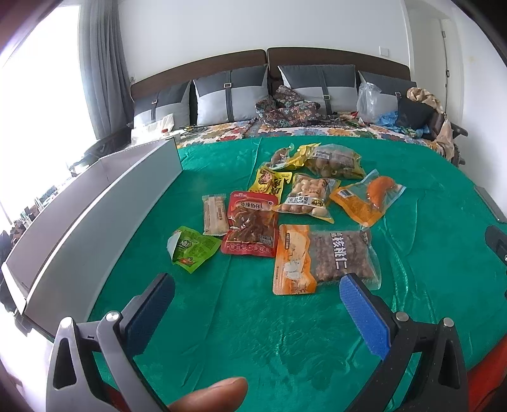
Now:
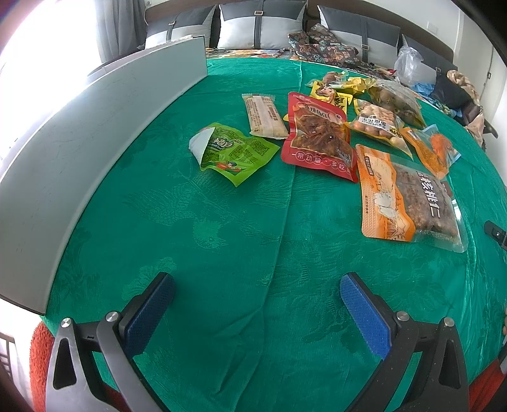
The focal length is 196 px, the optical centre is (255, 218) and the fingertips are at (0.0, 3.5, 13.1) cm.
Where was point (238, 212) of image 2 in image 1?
[194, 289]
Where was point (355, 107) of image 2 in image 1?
[292, 184]
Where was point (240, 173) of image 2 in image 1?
[193, 265]
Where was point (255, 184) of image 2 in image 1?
[205, 270]
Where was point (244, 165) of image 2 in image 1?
[197, 259]
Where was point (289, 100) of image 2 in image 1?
[230, 200]
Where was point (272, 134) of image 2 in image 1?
[217, 232]
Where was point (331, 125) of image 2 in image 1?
[259, 216]
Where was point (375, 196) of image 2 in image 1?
[284, 265]
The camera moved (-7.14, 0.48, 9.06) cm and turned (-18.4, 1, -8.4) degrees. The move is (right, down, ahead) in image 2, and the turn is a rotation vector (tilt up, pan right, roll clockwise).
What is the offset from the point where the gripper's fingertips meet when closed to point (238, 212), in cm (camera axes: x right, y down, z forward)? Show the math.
Same point in image 1: (194, 289)
Lens distortion: too large to triangulate
Estimated depth: about 13.8 cm
Right of the camera = (x - centre x) * depth / focal length = (238 - 255) * 13.8 / 196 = -1.2 cm
Down from the camera = (y - centre y) * depth / focal length = (212 - 218) * 13.8 / 196 = -0.4 cm
From the fingertips = (right, down, depth) - fingertips = (-1.2, -0.4, 13.8) - (0.0, 3.5, 13.1) = (-1.2, -3.9, 0.7) cm
Is that point where the fingertips would close? no
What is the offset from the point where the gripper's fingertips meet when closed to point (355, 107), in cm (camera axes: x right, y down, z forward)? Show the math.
Same point in image 1: (292, 184)
Lens distortion: too large to triangulate
Estimated depth: about 23.1 cm
Right of the camera: about 14.9 cm
Down from the camera: about -16.6 cm
From the fingertips = (right, down, depth) - fingertips = (14.9, -16.6, 23.1) - (0.0, 3.5, 13.1) = (14.9, -20.1, 10.0) cm
Is that point where the fingertips would close? no
